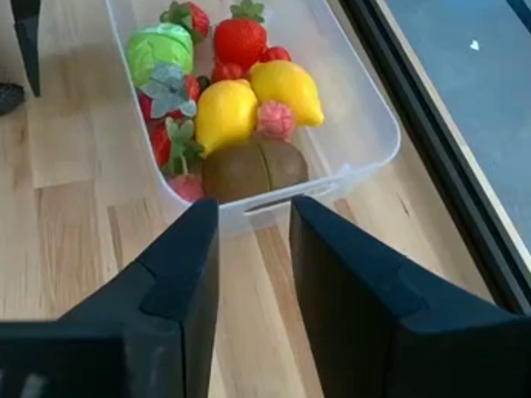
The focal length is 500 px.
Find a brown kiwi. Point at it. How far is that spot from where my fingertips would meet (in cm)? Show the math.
Where the fingertips would meet: pixel (261, 218), depth ≈ 10.9 cm
Brown kiwi: pixel (254, 168), depth ≈ 29.4 cm
Ahead = object depth − fingertip depth = 29.4 − 10.9 = 18.5 cm
Right of the fingertips ≈ 1.4 cm
Down from the fingertips ≈ 0.2 cm
Distance = √(ahead² + right² + down²) = √(18.5² + 1.4² + 0.2²) = 18.6 cm
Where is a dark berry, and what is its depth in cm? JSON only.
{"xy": [2, 97], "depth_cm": 33.5}
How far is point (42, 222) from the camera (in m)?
0.310
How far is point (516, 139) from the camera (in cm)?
146.6
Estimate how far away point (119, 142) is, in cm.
34.5
